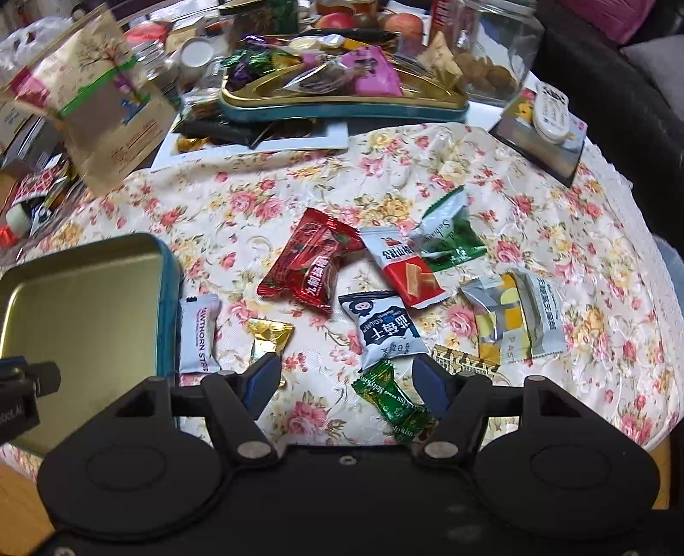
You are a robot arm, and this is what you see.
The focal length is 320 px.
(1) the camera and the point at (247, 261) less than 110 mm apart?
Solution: no
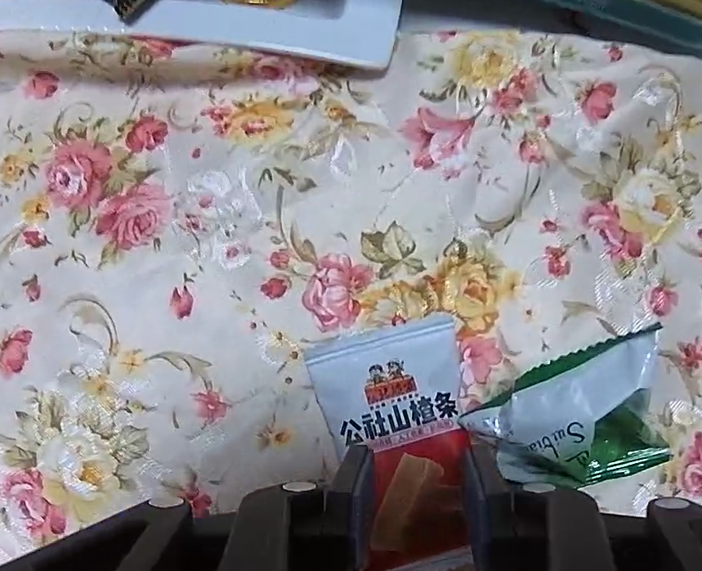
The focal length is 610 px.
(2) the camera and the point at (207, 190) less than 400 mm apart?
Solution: yes
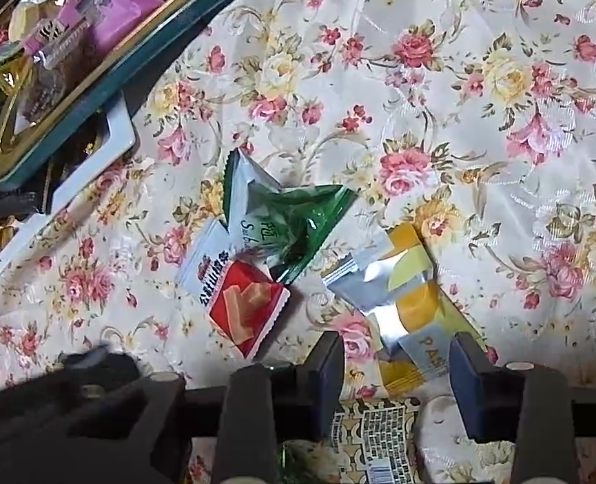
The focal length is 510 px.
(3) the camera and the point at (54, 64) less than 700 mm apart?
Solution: yes
